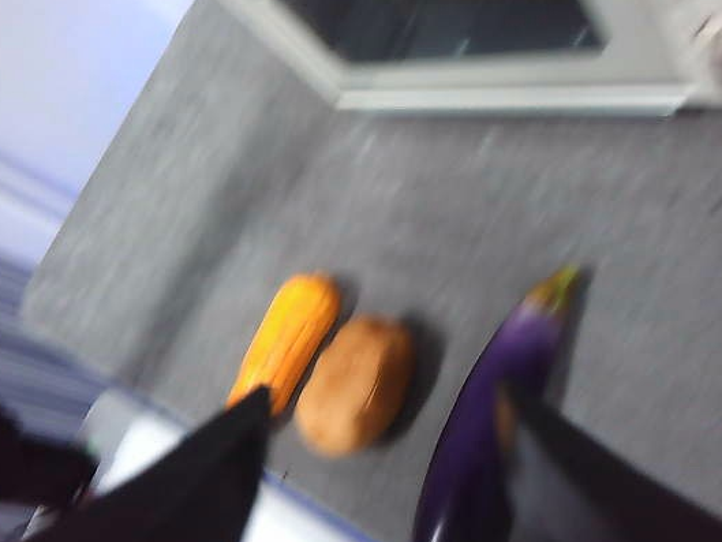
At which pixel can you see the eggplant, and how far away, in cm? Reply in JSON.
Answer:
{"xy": [517, 344], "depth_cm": 33.9}

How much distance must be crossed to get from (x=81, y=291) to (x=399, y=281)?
1.487 ft

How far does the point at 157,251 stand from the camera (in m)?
0.669

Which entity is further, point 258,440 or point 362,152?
point 362,152

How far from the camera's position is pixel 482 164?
0.448m

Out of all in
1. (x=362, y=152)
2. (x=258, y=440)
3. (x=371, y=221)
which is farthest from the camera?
(x=362, y=152)

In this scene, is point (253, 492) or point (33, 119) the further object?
point (33, 119)

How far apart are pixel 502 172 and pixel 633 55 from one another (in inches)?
4.85

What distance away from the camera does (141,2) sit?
5.006 feet

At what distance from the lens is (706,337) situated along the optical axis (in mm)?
312

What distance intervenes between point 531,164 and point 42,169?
4.499 ft

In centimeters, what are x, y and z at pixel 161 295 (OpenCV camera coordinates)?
(-20.0, 2.4, 62.9)

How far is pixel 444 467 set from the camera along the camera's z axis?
32.1 centimetres

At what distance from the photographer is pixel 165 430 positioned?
0.537 meters

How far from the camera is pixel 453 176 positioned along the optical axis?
1.512ft

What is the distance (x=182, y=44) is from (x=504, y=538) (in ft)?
2.567

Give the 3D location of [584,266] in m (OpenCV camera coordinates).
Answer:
(0.135, -0.002, 0.367)

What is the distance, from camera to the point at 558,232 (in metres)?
0.387
